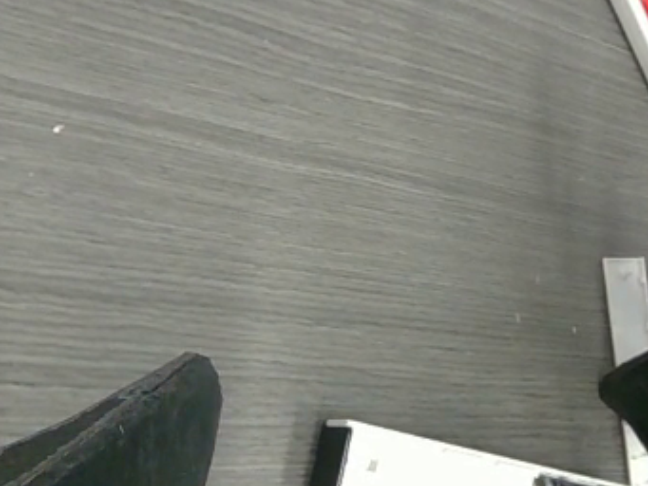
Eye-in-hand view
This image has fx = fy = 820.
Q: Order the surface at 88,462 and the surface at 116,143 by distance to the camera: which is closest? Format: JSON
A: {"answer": "surface at 88,462"}
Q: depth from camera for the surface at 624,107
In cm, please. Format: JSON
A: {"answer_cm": 42.9}
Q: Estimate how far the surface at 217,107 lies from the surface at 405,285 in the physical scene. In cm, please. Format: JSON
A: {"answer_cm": 10.4}
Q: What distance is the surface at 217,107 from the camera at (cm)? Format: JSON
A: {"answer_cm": 33.1}
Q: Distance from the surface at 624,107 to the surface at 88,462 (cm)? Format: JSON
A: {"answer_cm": 39.1}
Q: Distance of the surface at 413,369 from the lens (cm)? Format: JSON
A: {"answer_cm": 34.5}
